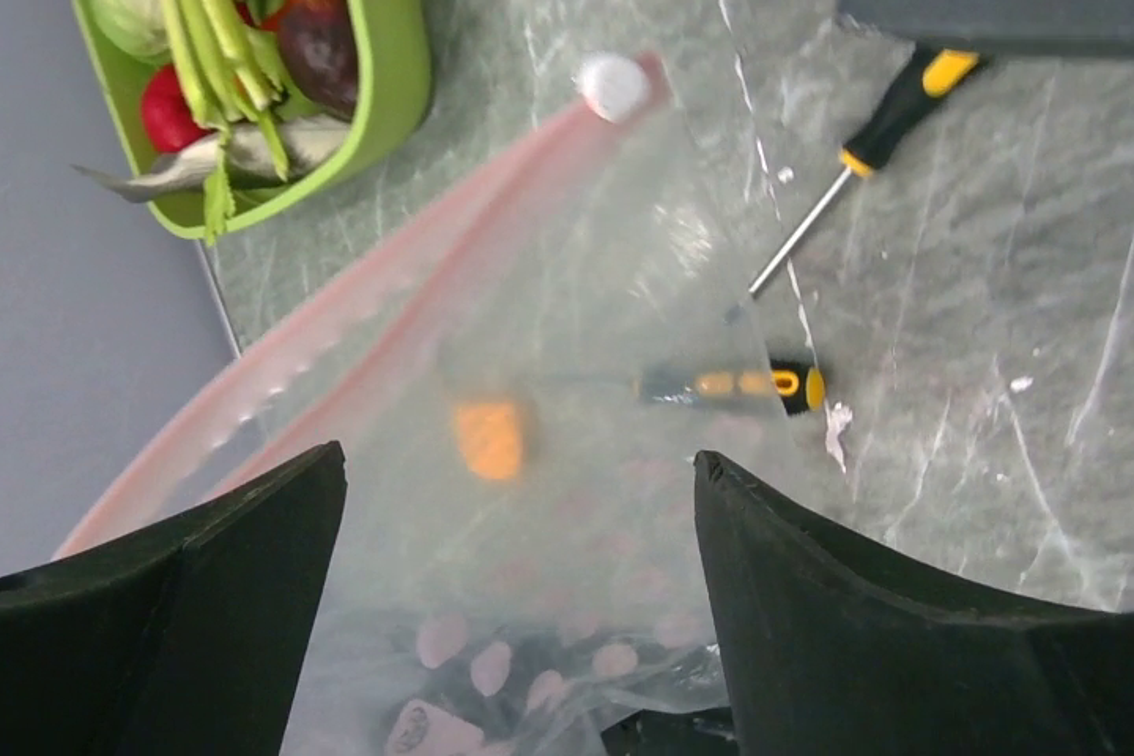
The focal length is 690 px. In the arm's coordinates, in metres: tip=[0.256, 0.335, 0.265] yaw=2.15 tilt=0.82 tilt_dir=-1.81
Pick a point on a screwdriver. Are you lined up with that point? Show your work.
Screwdriver: at (939, 70)
Where the gripper would land, going straight down: (827, 291)
Error right in the picture ≈ 0.039 m
Error up in the picture ≈ 0.096 m
Picture right, in the arm's axes = (cos(yaw), sin(yaw)) = (cos(2.15), sin(2.15)) = (-0.547, 0.837)
Picture up, in the arm's axes = (-sin(yaw), cos(yaw)) = (-0.837, -0.547)
Move = error right × picture right + error up × picture up = 0.039 × (-0.547, 0.837) + 0.096 × (-0.837, -0.547) = (-0.102, -0.020) m
New position = tip + move = (0.256, 0.335) + (-0.102, -0.020) = (0.154, 0.315) m
Length of the move = √((-0.102)² + (-0.020)²) = 0.104 m
Lined up (within 0.02 m)? 0.104 ≥ 0.02, so no
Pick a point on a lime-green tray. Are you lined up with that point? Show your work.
Lime-green tray: at (402, 109)
Where the gripper would land, going straight down: (827, 291)
Error right in the picture ≈ -0.239 m
Error up in the picture ≈ 0.092 m
Picture right, in the arm's axes = (cos(yaw), sin(yaw)) = (cos(2.15), sin(2.15)) = (-0.547, 0.837)
Picture up, in the arm's axes = (-sin(yaw), cos(yaw)) = (-0.837, -0.547)
Move = error right × picture right + error up × picture up = -0.239 × (-0.547, 0.837) + 0.092 × (-0.837, -0.547) = (0.054, -0.250) m
New position = tip + move = (0.256, 0.335) + (0.054, -0.250) = (0.310, 0.085) m
Length of the move = √(0.054² + (-0.250)²) = 0.256 m
Lined up (within 0.02 m)? 0.256 ≥ 0.02, so no
